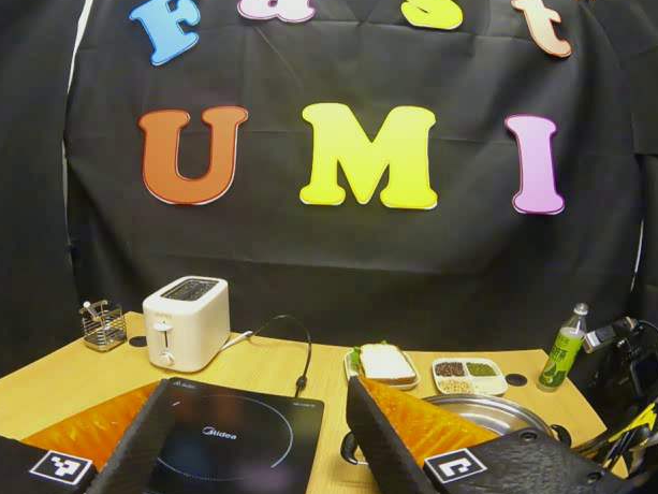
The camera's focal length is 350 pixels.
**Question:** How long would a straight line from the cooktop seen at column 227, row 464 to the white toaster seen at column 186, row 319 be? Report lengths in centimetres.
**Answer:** Approximately 31.5 centimetres.

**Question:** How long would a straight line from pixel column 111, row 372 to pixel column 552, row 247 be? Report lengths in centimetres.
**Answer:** Approximately 108.6 centimetres.

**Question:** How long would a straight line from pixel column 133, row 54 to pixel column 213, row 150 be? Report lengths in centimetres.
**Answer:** Approximately 46.6 centimetres.

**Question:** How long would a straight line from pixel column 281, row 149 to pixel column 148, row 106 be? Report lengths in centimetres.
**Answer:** Approximately 41.5 centimetres.

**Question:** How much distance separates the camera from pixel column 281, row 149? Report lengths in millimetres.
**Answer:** Approximately 804 millimetres.

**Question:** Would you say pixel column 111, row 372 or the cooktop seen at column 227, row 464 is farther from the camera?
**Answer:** Pixel column 111, row 372.

